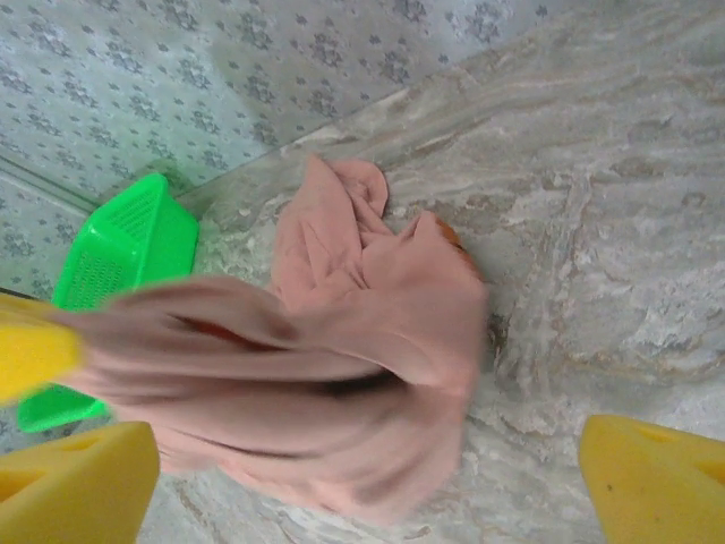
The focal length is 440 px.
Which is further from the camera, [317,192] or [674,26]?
[317,192]

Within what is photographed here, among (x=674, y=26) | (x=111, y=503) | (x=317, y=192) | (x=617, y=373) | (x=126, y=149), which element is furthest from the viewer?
(x=126, y=149)

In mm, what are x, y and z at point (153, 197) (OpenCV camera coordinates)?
(-341, -121, 712)

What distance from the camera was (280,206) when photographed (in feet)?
2.07

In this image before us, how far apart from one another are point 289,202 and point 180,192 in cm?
32.0

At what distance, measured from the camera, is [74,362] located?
16.2cm

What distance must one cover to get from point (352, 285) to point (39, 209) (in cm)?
67.9

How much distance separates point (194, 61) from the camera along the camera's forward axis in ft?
1.85

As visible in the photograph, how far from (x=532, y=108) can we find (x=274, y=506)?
0.47m

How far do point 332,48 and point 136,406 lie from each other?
0.48 meters

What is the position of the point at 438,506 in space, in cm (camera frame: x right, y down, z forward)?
(5.9, 18.4, 34.6)

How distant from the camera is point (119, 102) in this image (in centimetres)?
63.3

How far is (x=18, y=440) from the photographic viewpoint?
0.70m

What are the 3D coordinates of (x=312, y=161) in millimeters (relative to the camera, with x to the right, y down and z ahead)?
(-71, -152, 606)

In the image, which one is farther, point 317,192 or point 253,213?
point 253,213

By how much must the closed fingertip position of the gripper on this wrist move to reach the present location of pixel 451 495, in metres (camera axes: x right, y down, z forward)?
(0.067, 0.139, 0.250)

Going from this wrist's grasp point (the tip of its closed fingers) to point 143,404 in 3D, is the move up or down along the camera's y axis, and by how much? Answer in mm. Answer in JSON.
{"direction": "down", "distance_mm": 23}

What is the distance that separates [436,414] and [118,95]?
61.5 cm

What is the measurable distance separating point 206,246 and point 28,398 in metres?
0.34

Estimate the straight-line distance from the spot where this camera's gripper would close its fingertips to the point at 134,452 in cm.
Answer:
4.7

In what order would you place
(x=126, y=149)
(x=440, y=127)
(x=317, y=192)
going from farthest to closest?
1. (x=126, y=149)
2. (x=317, y=192)
3. (x=440, y=127)

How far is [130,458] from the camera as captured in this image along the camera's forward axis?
0.09m

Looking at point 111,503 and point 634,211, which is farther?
point 634,211

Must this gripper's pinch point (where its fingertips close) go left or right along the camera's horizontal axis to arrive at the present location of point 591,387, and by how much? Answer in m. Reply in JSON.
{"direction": "right", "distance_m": 0.164}

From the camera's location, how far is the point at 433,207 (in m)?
0.47

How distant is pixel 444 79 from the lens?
1.771ft

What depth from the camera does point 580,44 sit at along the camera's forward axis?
44.5 centimetres
